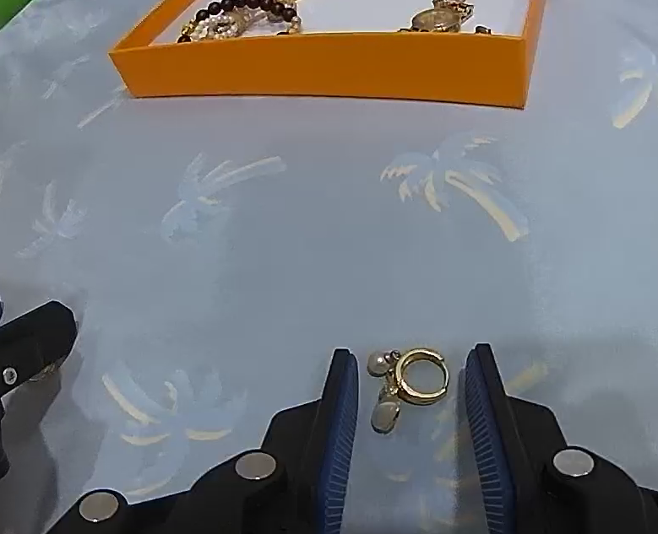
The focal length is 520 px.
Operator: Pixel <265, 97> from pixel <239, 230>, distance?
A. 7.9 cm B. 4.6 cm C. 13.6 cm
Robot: A
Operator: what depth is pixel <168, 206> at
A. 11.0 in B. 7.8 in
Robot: B
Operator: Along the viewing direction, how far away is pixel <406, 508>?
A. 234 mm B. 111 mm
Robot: B
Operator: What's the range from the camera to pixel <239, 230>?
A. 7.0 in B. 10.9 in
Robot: A
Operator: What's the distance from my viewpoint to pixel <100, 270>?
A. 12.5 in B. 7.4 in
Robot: B
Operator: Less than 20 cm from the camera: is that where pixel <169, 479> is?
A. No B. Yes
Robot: B
